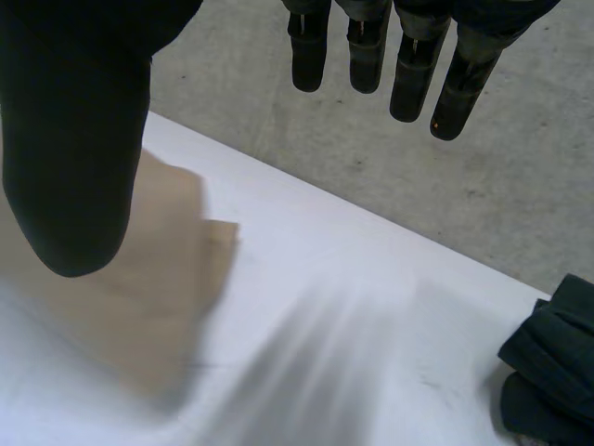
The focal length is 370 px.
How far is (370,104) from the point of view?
0.651 metres

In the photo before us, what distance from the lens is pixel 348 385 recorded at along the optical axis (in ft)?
0.967

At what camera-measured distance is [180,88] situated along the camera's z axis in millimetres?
793

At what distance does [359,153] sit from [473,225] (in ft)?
0.784

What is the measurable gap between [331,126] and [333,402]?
521 mm

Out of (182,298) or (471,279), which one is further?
(471,279)

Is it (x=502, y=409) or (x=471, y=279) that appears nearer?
(x=502, y=409)

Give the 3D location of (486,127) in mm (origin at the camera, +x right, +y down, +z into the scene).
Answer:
(315, -150, 592)

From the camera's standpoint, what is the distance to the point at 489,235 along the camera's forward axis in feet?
2.088

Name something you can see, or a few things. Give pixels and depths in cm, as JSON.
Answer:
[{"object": "dark folded garment", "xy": [548, 373], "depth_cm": 26.8}, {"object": "tan garment", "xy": [120, 288], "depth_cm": 30.5}]

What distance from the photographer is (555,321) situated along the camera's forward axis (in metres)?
0.275

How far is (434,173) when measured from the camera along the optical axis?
2.108 feet

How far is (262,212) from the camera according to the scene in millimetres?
534

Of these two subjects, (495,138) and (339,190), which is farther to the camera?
(339,190)

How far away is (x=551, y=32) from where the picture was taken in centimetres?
52.6

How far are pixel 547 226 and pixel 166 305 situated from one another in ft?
1.980

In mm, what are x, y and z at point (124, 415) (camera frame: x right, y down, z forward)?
(-102, 118, 218)

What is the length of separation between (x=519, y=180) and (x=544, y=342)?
0.400 meters
